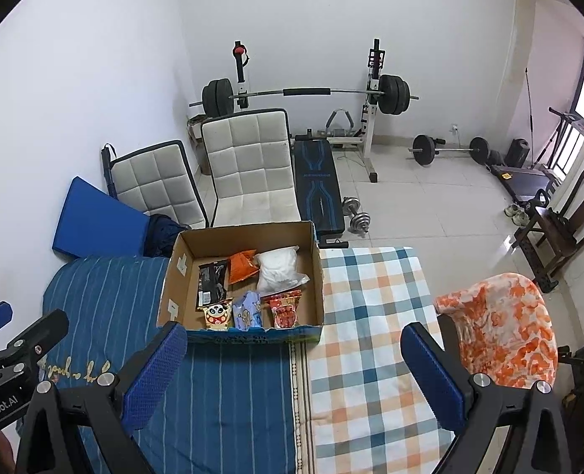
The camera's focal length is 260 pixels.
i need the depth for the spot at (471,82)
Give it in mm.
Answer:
Its depth is about 1606 mm.
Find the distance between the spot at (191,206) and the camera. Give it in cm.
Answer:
Around 109.1 cm.
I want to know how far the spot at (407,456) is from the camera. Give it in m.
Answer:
Roughly 0.323 m from the viewpoint.
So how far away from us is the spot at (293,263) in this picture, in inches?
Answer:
Roughly 22.0 in from the viewpoint.
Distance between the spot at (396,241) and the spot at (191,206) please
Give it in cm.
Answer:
About 118.8 cm apart.
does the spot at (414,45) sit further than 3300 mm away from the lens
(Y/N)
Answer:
N
